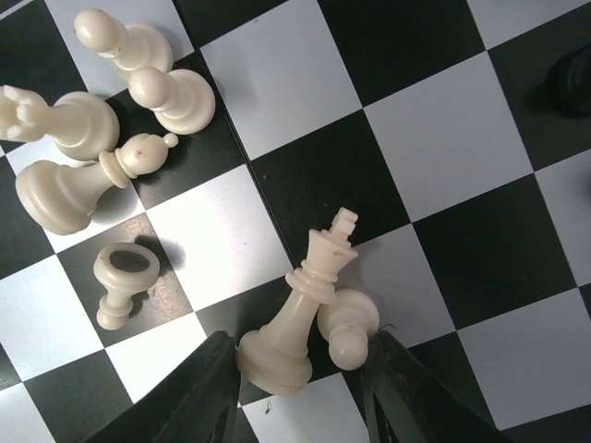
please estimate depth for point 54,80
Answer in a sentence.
Point 54,80 sits about 9.8 cm away.
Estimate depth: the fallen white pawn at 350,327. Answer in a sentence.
I'd estimate 8.1 cm.
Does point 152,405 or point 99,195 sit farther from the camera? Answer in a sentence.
That would be point 99,195.
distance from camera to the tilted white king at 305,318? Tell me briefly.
Somewhere near 8.4 cm.
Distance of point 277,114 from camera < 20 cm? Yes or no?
yes
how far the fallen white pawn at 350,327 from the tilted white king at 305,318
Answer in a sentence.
It's about 1.1 cm.
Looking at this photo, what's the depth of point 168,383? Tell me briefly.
Close to 6.2 cm.
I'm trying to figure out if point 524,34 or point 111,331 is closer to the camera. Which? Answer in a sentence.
Point 524,34 is in front.
